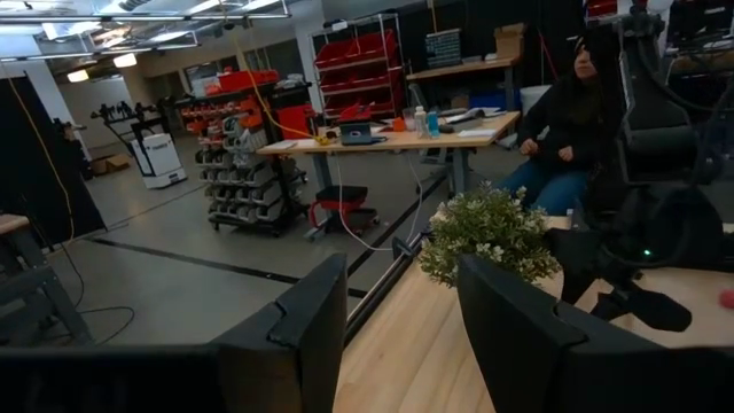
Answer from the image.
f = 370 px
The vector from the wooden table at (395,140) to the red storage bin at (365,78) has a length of 328 centimetres.
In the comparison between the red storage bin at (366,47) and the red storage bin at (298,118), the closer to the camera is the red storage bin at (298,118).
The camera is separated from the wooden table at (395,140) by 246 centimetres.
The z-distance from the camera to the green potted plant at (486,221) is 51 centimetres.
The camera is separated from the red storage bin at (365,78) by 540 centimetres.
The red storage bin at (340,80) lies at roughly 561 centimetres from the camera.
